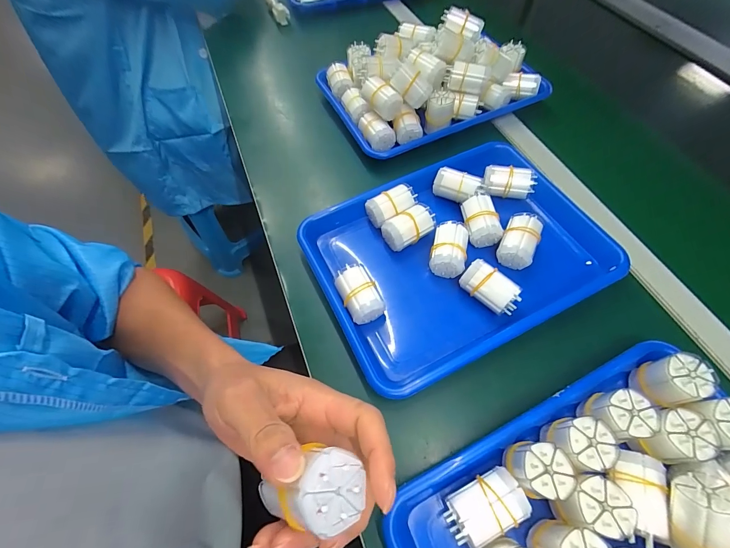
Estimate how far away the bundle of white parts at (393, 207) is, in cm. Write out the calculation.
Endpoints: (368, 217), (412, 187)
True span ≈ 6.9 cm
Apparent span = √((412 - 368)² + (217 - 187)²) = 53 px
Focal length ≈ 340 px
Distance = focal length × true span / apparent span = 340 × 6.9 / 53 = 44.3 cm
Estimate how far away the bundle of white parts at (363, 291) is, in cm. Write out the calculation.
Endpoints: (347, 265), (372, 321)
True span ≈ 6.9 cm
Apparent span = √((372 - 347)² + (321 - 265)²) = 61 px
Distance = focal length × true span / apparent span = 340 × 6.9 / 61 = 38.5 cm
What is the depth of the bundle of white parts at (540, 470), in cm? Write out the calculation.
Endpoints: (504, 466), (573, 466)
True span ≈ 5.6 cm
Apparent span = 573 - 504 = 69 px
Distance = focal length × true span / apparent span = 340 × 5.6 / 69 = 27.6 cm
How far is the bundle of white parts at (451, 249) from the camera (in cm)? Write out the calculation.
Endpoints: (455, 221), (445, 278)
True span ≈ 7.0 cm
Apparent span = √((455 - 445)² + (278 - 221)²) = 58 px
Distance = focal length × true span / apparent span = 340 × 7.0 / 58 = 41.0 cm
